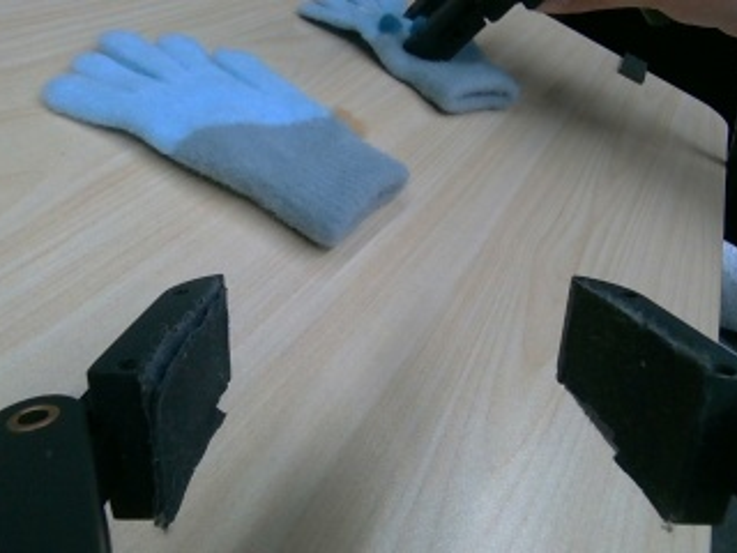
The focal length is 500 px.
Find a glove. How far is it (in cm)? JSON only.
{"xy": [224, 118], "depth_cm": 18.8}
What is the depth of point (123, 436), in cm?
6.4
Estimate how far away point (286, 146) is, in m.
0.185
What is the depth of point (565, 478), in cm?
14.6
